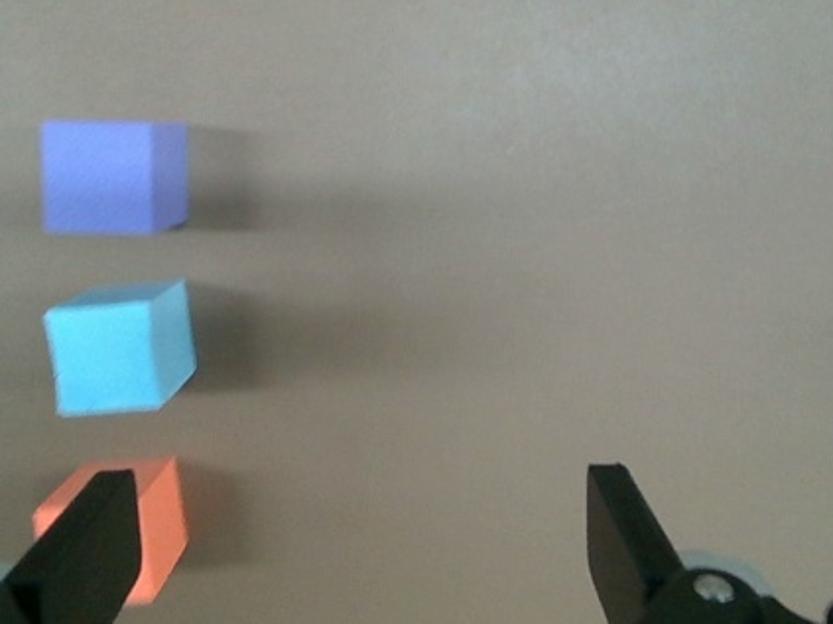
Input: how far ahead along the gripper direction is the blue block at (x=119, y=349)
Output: 25 cm
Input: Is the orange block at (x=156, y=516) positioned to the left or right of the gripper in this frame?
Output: Left
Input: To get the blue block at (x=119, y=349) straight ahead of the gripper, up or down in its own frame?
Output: Down
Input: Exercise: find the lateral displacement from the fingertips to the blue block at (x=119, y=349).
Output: 15 cm to the left
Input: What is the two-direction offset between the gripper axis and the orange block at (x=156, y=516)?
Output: 14 cm to the left, then 16 cm down
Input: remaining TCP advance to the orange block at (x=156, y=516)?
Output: 27 cm
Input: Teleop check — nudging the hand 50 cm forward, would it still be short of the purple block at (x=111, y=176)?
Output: No
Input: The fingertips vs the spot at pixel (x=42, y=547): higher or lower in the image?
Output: Higher
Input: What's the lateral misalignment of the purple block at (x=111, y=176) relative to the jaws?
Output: 15 cm to the left
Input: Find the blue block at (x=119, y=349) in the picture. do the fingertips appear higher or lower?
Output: Lower
